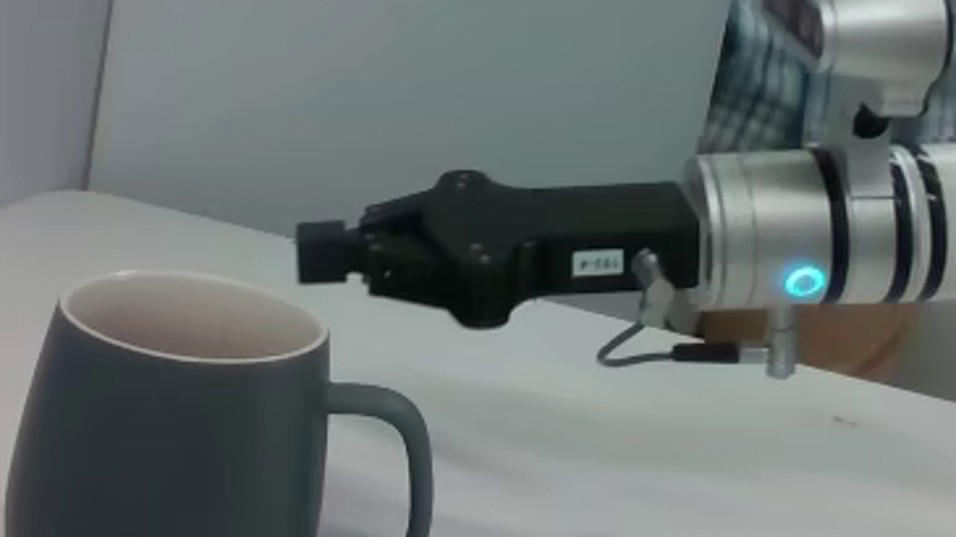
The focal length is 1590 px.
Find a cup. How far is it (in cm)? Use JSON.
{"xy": [166, 493], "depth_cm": 44.6}
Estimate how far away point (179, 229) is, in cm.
87.4
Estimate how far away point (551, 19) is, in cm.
94.6
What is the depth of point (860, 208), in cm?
54.7
